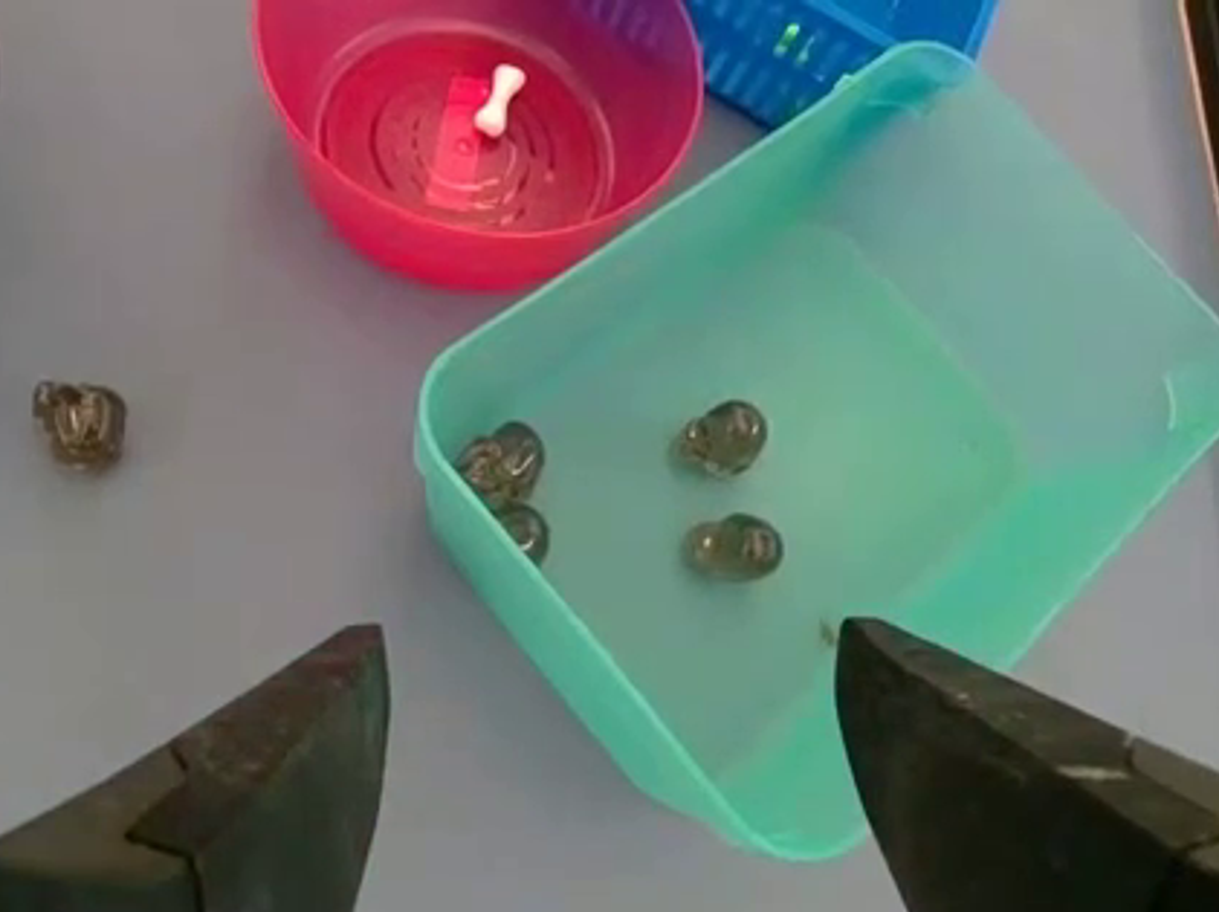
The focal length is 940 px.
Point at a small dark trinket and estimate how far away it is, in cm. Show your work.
Position in the image: (76, 406)
Endpoints: (40, 424), (121, 430)
Apparent span = √((121 - 40)² + (430 - 424)²) = 81 px
Physical span ≈ 1.9 cm
Distance from the camera = focal length × physical span / apparent span = 940 × 1.9 / 81 = 22.0 cm
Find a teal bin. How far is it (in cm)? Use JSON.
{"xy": [896, 285], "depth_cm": 29.8}
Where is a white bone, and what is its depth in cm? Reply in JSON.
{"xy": [508, 76], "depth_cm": 28.3}
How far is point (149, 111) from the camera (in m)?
0.267
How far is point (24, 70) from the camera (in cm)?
26.3
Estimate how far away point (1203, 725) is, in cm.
27.8
